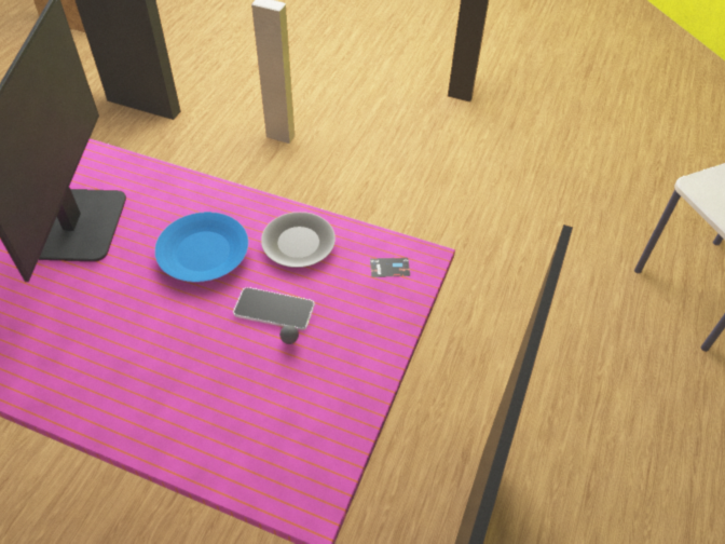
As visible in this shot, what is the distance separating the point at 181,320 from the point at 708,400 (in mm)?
1805

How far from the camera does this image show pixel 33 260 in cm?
136.8

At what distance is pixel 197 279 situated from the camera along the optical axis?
148.1 centimetres

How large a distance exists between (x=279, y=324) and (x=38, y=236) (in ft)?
1.68

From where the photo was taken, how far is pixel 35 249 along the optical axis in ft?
4.50

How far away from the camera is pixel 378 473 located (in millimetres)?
2157

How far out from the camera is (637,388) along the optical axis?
2.37 metres

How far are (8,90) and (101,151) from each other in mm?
516

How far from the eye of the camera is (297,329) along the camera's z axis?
1.40m

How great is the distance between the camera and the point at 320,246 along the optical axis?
1.56 meters

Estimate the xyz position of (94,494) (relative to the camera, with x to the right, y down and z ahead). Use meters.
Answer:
(-0.810, 0.673, 2.094)

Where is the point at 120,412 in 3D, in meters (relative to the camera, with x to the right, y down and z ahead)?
(-0.454, 0.264, 1.301)

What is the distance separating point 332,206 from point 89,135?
4.482ft

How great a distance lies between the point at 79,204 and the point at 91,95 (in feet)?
0.84

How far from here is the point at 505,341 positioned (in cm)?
247.6

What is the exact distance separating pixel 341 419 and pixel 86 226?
75.7cm

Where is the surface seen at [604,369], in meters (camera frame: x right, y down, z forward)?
(0.833, 0.336, 2.412)

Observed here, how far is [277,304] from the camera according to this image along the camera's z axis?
145.7 cm
